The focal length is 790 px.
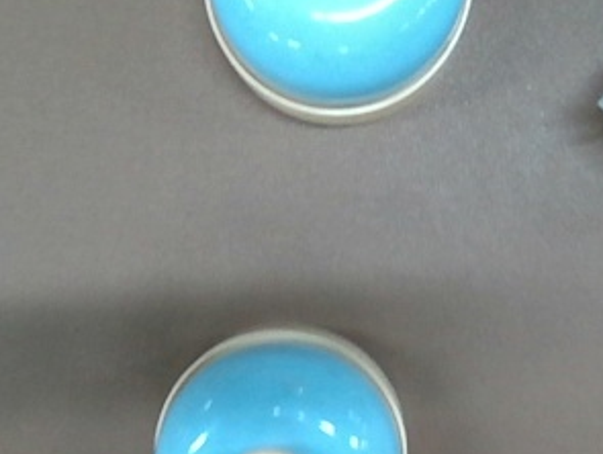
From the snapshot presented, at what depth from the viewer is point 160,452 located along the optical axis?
0.177 m

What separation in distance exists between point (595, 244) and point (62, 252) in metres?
0.136

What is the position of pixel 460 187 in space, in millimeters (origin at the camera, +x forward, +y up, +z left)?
(199, 10, -40)

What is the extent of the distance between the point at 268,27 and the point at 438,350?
8.8 cm

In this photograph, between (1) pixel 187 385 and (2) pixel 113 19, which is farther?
(2) pixel 113 19

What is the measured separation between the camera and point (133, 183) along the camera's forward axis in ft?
0.679

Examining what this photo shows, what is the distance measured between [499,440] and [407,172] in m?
0.073

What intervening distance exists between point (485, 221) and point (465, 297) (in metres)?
0.020

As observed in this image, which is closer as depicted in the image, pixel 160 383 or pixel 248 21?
pixel 248 21

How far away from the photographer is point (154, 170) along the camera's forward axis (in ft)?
0.678

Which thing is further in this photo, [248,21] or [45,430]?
[45,430]

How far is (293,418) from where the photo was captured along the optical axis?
0.551 ft

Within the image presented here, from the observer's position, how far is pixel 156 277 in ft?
0.676

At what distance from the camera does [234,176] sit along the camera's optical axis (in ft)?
0.672

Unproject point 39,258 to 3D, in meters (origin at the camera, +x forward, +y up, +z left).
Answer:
(0.209, -0.009, 0.067)

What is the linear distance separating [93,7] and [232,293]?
0.259 feet

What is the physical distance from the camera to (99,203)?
0.681 feet

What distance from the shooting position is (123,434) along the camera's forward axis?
0.206 meters

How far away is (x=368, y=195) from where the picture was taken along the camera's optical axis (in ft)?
0.662

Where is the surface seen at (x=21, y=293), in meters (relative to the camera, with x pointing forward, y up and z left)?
(0.209, -0.018, 0.072)

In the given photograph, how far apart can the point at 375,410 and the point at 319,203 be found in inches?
2.17
